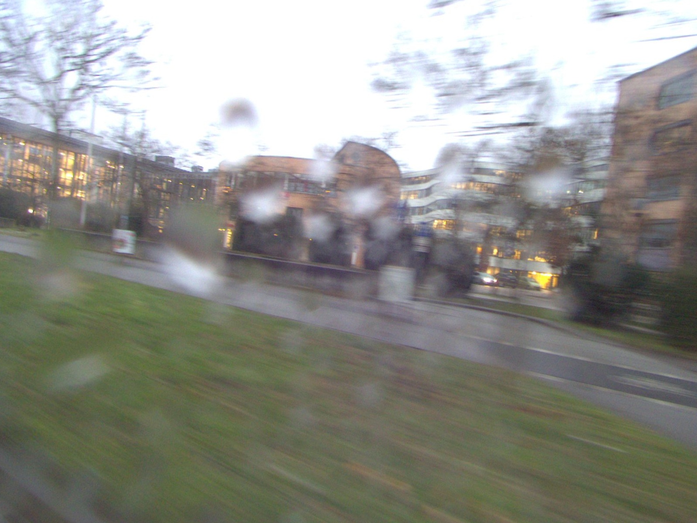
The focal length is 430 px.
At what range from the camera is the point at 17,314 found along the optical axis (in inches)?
252

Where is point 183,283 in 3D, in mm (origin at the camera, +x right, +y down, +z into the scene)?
(-4803, 644, 12847)

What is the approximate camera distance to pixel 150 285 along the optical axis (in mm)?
11113

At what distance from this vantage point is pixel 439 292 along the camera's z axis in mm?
17408

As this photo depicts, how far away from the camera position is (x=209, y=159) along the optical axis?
23601 mm

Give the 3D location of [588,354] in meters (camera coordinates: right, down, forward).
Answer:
(4.90, 1.82, 8.49)

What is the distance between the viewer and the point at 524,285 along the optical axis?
16.8 feet

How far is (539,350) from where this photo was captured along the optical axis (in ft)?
27.6

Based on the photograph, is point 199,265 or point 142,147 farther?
point 142,147

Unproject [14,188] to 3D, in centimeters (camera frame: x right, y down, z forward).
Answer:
(-2729, -568, 3690)

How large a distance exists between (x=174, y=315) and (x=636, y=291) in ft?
40.2

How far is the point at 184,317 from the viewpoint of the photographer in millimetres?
7409

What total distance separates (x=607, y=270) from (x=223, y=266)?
13530 millimetres

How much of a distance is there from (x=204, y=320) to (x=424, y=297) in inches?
433

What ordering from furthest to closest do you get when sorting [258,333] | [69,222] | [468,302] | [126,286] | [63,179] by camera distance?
[69,222] → [468,302] → [63,179] → [126,286] → [258,333]

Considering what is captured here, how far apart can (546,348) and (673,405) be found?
3294 millimetres

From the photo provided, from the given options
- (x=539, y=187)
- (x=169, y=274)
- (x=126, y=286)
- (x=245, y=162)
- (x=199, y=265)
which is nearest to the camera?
(x=539, y=187)

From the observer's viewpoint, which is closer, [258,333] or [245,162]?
[258,333]

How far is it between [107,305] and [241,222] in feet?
62.3

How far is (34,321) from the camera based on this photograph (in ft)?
19.9

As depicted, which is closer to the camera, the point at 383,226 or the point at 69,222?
the point at 383,226

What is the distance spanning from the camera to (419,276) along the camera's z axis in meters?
20.4

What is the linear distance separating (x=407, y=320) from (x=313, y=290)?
512 centimetres
